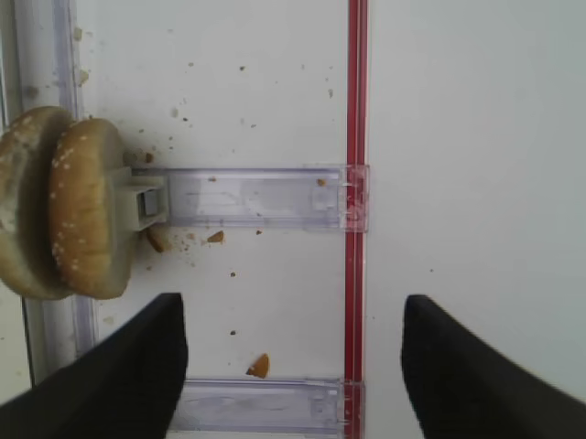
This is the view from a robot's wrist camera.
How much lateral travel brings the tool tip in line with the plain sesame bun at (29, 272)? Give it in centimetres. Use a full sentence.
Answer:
Lining my fingers up with the plain sesame bun at (29, 272) takes a sideways move of 10.7 centimetres to the left.
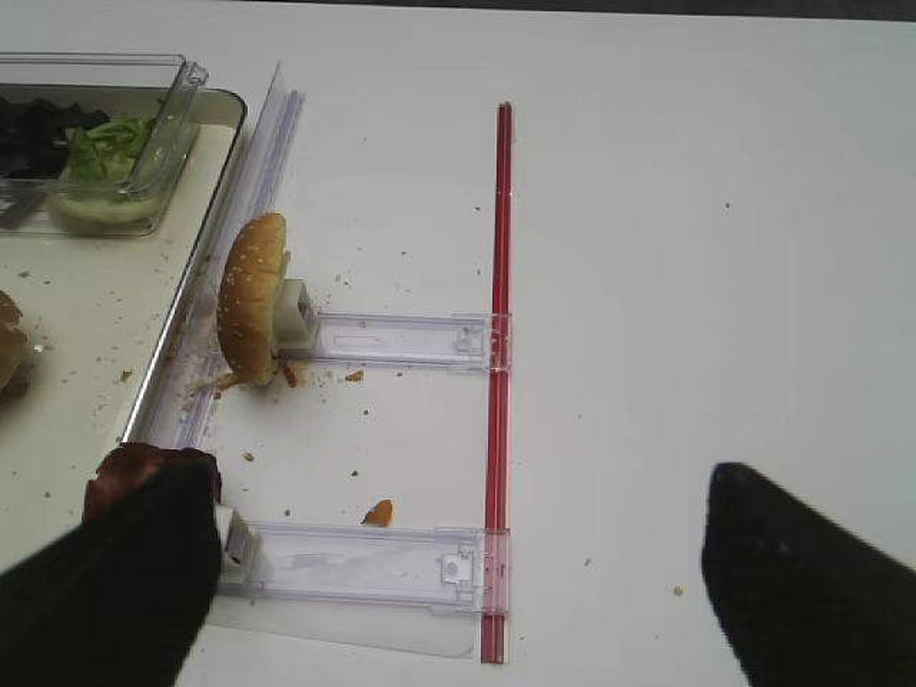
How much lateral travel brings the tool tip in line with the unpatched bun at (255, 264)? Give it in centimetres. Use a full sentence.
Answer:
Lining my fingers up with the unpatched bun at (255, 264) takes a sideways move of 9.9 centimetres to the left.
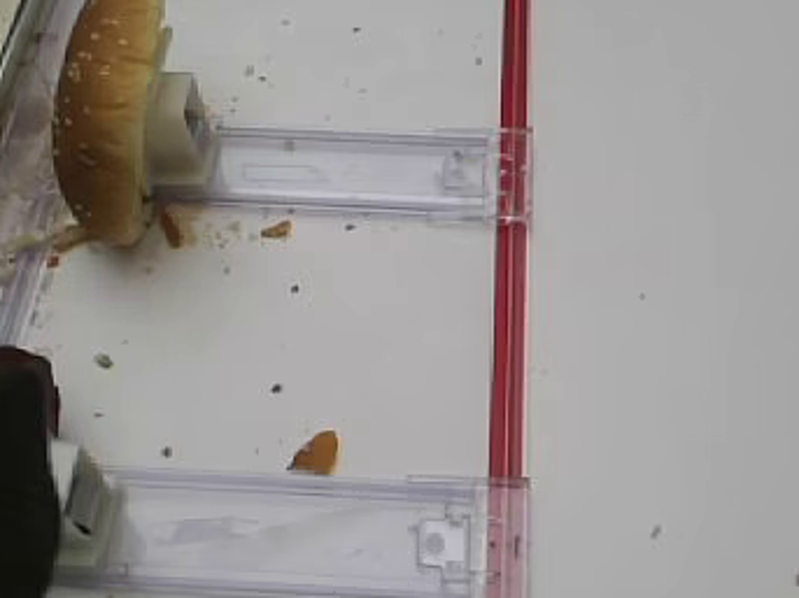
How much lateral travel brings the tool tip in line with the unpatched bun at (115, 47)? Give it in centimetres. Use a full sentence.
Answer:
Lining my fingers up with the unpatched bun at (115, 47) takes a sideways move of 9.9 centimetres to the left.
